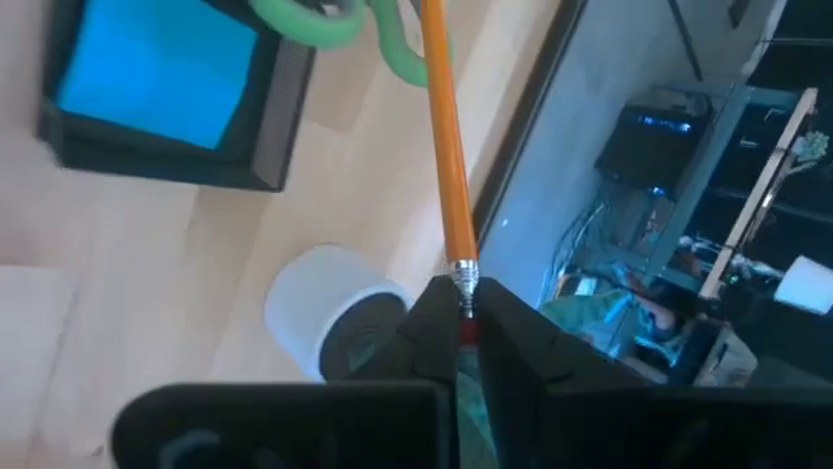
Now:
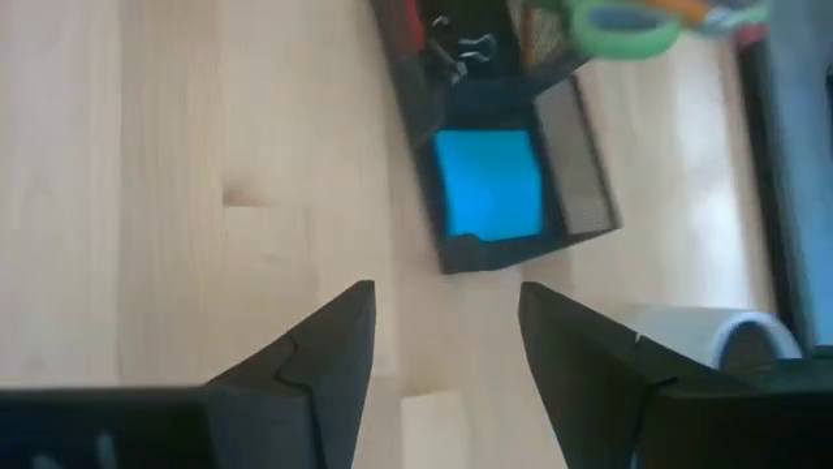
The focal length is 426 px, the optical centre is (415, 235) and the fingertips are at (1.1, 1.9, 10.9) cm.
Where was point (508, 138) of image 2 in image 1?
[229, 31]
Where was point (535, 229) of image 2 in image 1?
[213, 145]
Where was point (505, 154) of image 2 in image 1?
[217, 48]
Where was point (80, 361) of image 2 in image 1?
out of view
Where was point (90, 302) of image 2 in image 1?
out of view
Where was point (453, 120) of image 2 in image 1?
out of view
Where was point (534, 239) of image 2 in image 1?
[204, 152]
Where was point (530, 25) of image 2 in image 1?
out of view
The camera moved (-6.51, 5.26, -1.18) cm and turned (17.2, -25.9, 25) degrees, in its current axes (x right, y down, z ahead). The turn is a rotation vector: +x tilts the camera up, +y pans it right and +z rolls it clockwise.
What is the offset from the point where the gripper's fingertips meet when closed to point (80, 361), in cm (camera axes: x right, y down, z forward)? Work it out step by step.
Same point in image 1: out of view, so can't triangulate
Estimated depth: about 19.0 cm
Right of the camera: about -15.2 cm
Down from the camera: about 5.7 cm
Offset = (right, down, depth) - fingertips = (-15.2, 5.7, 19.0) - (1.1, 1.9, 10.9) = (-16.3, 3.8, 8.1) cm
Would closing now pinch that exact spot? no
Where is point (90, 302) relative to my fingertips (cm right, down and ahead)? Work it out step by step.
Same point in image 1: out of view, so can't triangulate
Estimated depth: about 19.5 cm
Right of the camera: about -15.1 cm
Down from the camera: about 3.1 cm
Offset = (right, down, depth) - fingertips = (-15.1, 3.1, 19.5) - (1.1, 1.9, 10.9) = (-16.2, 1.2, 8.6) cm
Would closing now pinch that exact spot? no
